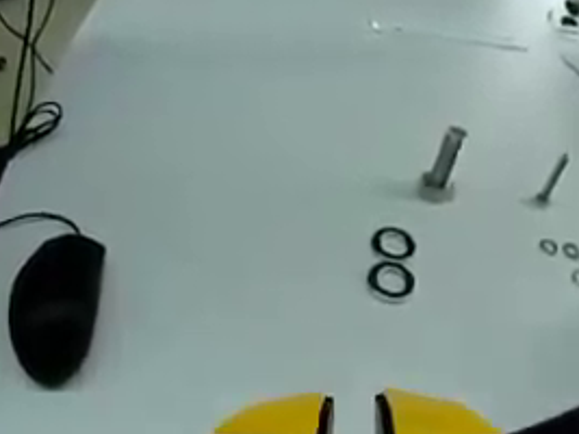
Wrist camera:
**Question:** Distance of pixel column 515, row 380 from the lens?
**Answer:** Roughly 27.8cm from the viewpoint.

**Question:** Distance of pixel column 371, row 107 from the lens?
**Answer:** Roughly 49.4cm from the viewpoint.

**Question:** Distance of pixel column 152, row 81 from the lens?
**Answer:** Roughly 49.5cm from the viewpoint.

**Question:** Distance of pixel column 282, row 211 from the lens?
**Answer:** Roughly 37.3cm from the viewpoint.

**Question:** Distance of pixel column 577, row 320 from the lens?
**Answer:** Roughly 31.3cm from the viewpoint.

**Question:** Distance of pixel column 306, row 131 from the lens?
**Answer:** Roughly 45.2cm from the viewpoint.

